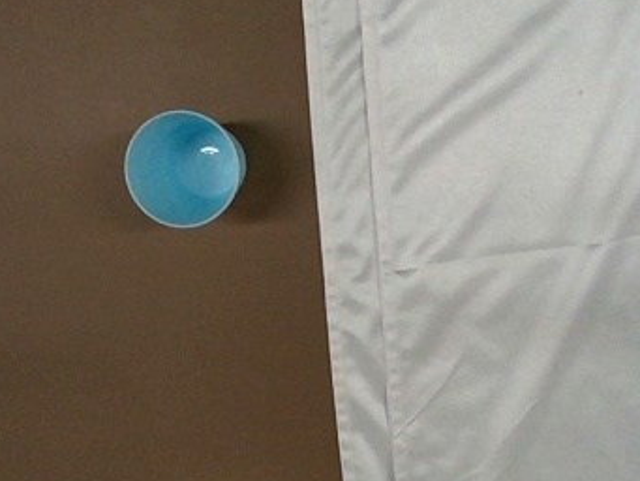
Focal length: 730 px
Give me the range from the camera to the spot at pixel column 490, row 419. In inches, please. Answer in a sentence. Answer: Relative to the camera, the spot at pixel column 490, row 419 sits at a depth of 22.7 inches.
Give me the range from the camera to the spot at pixel column 154, row 453. In inches, please. Answer in a sentence. Answer: Relative to the camera, the spot at pixel column 154, row 453 sits at a depth of 23.7 inches.
Give me the range from the camera to the spot at pixel column 27, row 316. In inches, please. Answer in a sentence. Answer: Relative to the camera, the spot at pixel column 27, row 316 sits at a depth of 23.3 inches.
Give me the range from the camera to the spot at pixel column 505, row 461. In inches, please. Answer in a sentence. Answer: Relative to the camera, the spot at pixel column 505, row 461 sits at a depth of 22.8 inches.
Give me the range from the camera to the spot at pixel column 340, row 350. In inches, please. Answer in a sentence. Answer: Relative to the camera, the spot at pixel column 340, row 350 sits at a depth of 22.7 inches.
